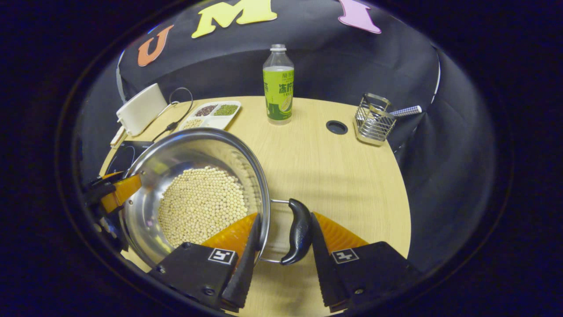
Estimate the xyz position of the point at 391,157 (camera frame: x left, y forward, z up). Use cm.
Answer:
(-26.2, 26.6, 1.2)

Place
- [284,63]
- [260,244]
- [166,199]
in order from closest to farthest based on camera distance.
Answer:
[260,244]
[166,199]
[284,63]

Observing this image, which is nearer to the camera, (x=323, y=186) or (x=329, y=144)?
(x=323, y=186)

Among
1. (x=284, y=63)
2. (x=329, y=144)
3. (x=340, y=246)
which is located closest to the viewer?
(x=340, y=246)

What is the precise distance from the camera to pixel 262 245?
0.326ft

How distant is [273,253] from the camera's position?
0.158 m

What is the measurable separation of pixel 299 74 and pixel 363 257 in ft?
1.886

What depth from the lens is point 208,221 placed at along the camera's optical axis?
17.1 cm

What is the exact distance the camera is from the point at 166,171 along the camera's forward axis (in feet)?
0.666

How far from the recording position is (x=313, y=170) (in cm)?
24.9

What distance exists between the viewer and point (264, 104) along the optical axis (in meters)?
0.397

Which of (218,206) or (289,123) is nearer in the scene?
(218,206)

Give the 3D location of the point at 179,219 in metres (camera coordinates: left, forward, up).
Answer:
(0.172, 0.167, -0.108)

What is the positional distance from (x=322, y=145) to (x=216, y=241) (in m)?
0.270

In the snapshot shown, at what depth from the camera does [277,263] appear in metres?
0.146

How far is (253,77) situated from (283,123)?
0.311 meters

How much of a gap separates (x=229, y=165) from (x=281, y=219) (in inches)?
4.87

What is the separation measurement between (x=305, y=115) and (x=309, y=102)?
0.094 metres

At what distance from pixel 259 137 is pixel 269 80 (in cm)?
14.2

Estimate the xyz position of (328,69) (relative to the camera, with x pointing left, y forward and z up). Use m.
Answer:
(-0.170, 0.396, 0.390)

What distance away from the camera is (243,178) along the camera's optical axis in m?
0.193

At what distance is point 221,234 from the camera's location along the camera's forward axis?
0.093 metres
